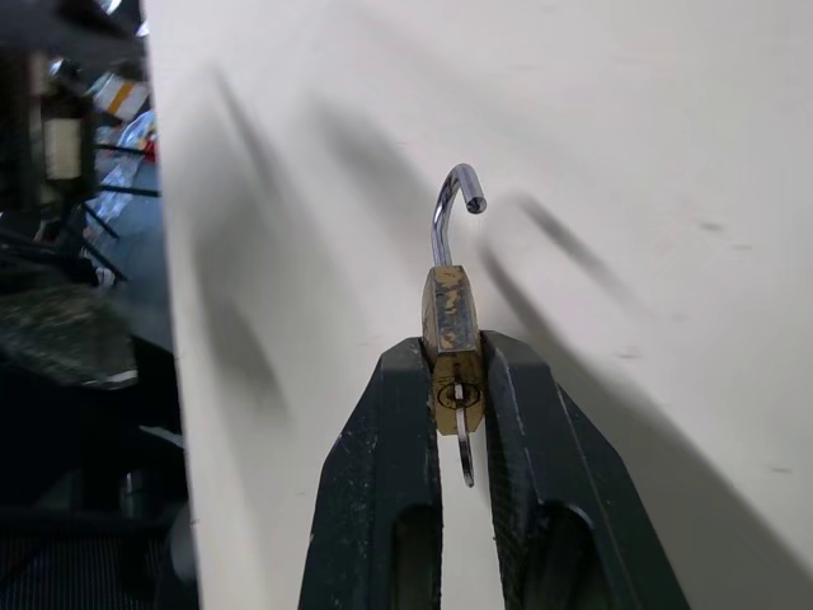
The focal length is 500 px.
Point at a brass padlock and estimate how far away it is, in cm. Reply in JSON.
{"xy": [452, 346], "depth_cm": 8.7}
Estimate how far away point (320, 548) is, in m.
0.058
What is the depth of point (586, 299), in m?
0.111
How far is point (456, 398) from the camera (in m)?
0.091
